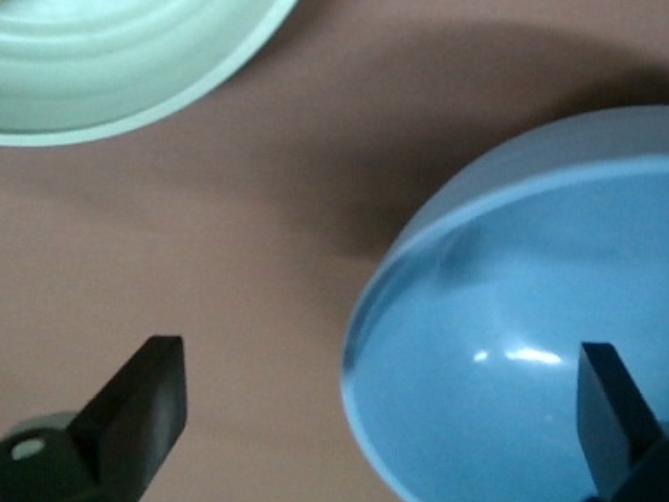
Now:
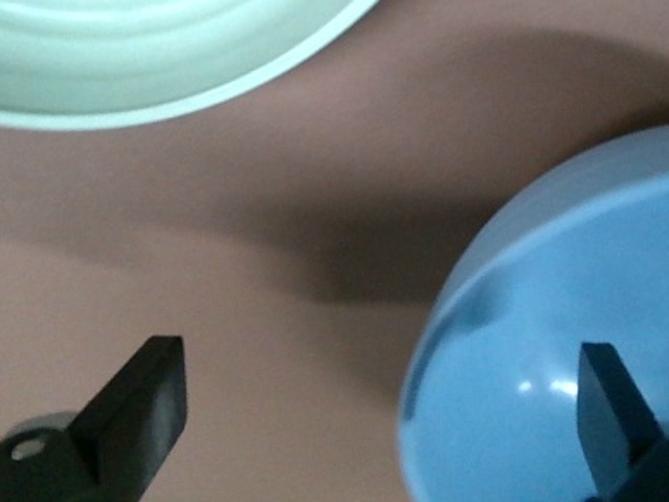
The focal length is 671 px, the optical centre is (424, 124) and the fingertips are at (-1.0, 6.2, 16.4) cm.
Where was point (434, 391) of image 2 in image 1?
[381, 352]
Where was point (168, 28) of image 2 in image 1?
[128, 46]
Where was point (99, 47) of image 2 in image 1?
[74, 67]
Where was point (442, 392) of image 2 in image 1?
[390, 353]
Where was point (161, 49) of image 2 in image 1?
[124, 65]
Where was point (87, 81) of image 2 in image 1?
[66, 100]
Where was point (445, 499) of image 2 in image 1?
[402, 460]
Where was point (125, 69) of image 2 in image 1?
[97, 86]
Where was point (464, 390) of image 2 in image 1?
[416, 352]
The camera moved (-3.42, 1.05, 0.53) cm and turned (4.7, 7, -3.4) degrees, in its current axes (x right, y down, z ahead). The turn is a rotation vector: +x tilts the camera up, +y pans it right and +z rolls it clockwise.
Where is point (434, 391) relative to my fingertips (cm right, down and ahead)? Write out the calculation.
In image 1: (381, 352)
Lens distortion: small
Corrected for the turn = (381, 352) rotated by (-4.7, -7, 3.4) degrees = (279, 414)
Parallax in x = 279 - 434 = -155 px
Pixels from centre = 279 - 424 = -145 px
Depth = (focal length * move right - pixels from centre * move ahead) / parallax = (671 * (-3.42) - (-145) * 0.53) / (-155) = (-2294.82 - (-76.85)) / (-155) = -2217.97 / (-155) = 14.3 cm
Right of the camera = (x - centre x) * depth / focal length = (434 - 424) * 14.3 / 671 = 0.2 cm
Down from the camera = (y - centre y) * depth / focal length = (391 - 124) * 14.3 / 671 = 5.7 cm
Offset = (right, down, depth) - fingertips = (0.2, 5.7, 14.3) - (-1.0, 6.2, 16.4) = (1.2, -0.5, -2.1) cm
Between the fingers? yes
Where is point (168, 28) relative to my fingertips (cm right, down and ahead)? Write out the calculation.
In image 1: (128, 46)
Lens distortion: small
Corrected for the turn = (128, 46) rotated by (-4.7, -7, 3.4) degrees = (31, 77)
Parallax in x = 31 - 168 = -137 px
Pixels from centre = 31 - 424 = -393 px
Depth = (focal length * move right - pixels from centre * move ahead) / parallax = (671 * (-3.42) - (-393) * 0.53) / (-137) = (-2294.82 - (-208.29)) / (-137) = -2086.53 / (-137) = 15.2 cm
Right of the camera = (x - centre x) * depth / focal length = (168 - 424) * 15.2 / 671 = -5.8 cm
Down from the camera = (y - centre y) * depth / focal length = (28 - 124) * 15.2 / 671 = -2.2 cm
Offset = (right, down, depth) - fingertips = (-5.8, -2.2, 15.2) - (-1.0, 6.2, 16.4) = (-4.8, -8.4, -1.2) cm
Between the fingers? no
